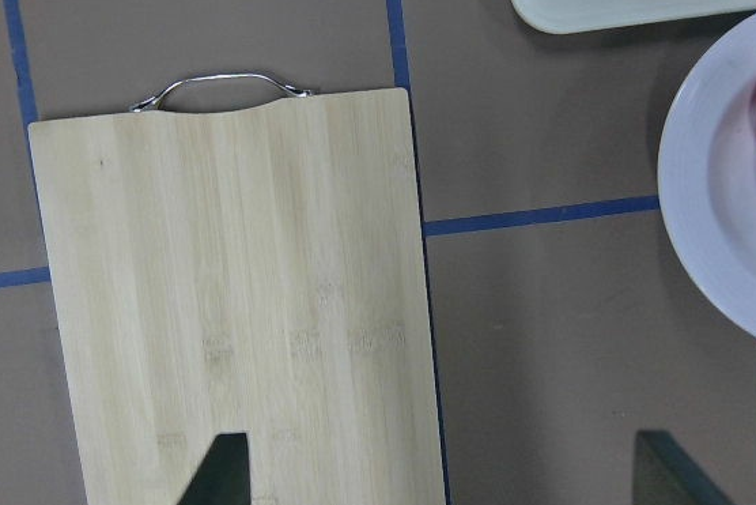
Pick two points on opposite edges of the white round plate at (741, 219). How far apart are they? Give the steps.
Real size ≈ 19.0 cm
Opposite edges: (738, 25), (738, 323)
Apparent size = 323 - 25 = 298 px
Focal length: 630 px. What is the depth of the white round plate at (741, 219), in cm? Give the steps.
Distance = focal length · real size / apparent size = 630 · 19.0 / 298 = 40.2 cm
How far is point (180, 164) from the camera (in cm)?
41.1
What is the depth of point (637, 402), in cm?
44.6
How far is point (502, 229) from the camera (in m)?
0.431
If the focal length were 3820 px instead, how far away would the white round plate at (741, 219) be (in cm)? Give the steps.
Distance = focal length · real size / apparent size = 3820 · 19.0 / 298 = 243.6 cm
